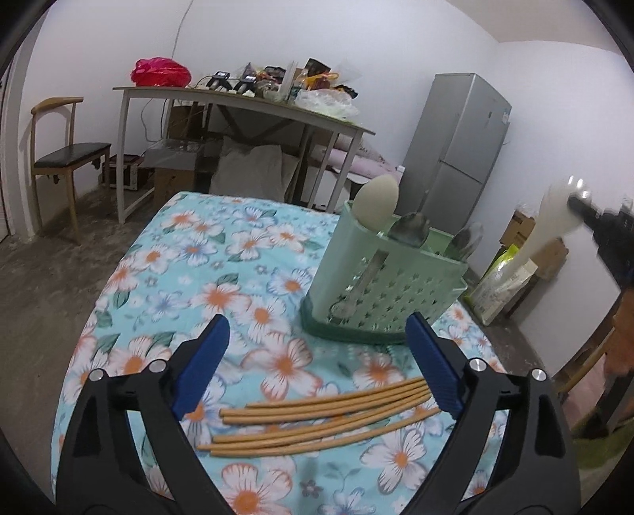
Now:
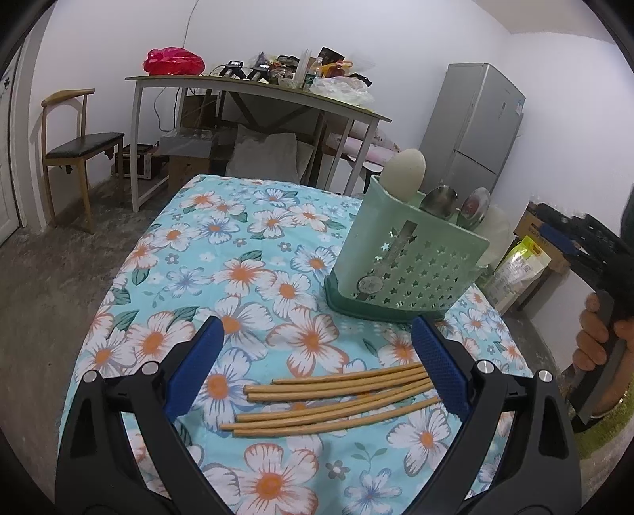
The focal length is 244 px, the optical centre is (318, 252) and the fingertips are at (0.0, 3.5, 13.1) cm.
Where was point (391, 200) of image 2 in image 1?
[361, 230]
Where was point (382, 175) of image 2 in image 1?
[355, 202]
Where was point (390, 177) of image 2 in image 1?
[362, 205]
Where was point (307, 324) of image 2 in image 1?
[281, 349]
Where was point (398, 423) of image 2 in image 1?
[372, 444]
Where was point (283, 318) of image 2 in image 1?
[257, 343]
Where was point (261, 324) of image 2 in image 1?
[236, 349]
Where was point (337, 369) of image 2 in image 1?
[310, 392]
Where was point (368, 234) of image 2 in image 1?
[340, 262]
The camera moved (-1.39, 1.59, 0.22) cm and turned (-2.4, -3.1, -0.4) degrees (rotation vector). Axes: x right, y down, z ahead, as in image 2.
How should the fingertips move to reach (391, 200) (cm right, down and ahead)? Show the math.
In image 1: (361, 230)
Lens distortion: too large to triangulate
Depth by eye ≈ 18.9 cm
Right of the camera ≈ 5.9 cm
Down from the camera ≈ -4.2 cm
Offset = (right, down, depth) - fingertips = (5.9, -4.2, 18.9) - (0.0, 3.5, 13.1) = (5.9, -7.7, 5.8) cm
Would closing now pinch that exact spot? no
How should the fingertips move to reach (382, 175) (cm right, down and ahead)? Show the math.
In image 1: (355, 202)
Lens distortion: too large to triangulate
Depth by eye ≈ 20.6 cm
Right of the camera ≈ 5.8 cm
Down from the camera ≈ -6.9 cm
Offset = (right, down, depth) - fingertips = (5.8, -6.9, 20.6) - (0.0, 3.5, 13.1) = (5.8, -10.4, 7.5) cm
Would closing now pinch that exact spot? no
